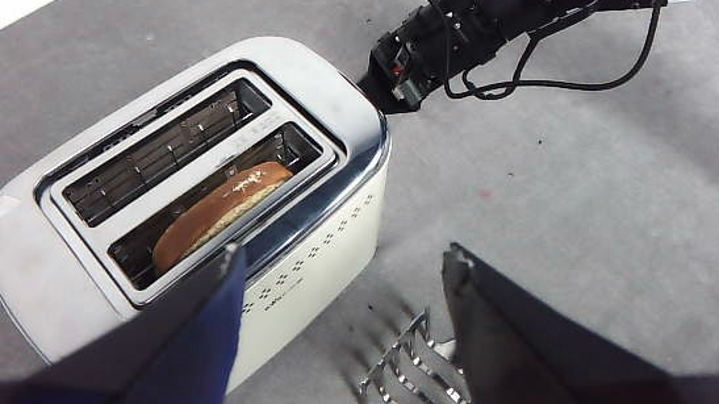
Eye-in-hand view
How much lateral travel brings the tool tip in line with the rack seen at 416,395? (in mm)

Right: 55mm.

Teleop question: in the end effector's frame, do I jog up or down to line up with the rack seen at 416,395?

Down.

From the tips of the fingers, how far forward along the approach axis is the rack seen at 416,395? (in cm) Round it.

26cm.

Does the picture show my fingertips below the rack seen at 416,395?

No.

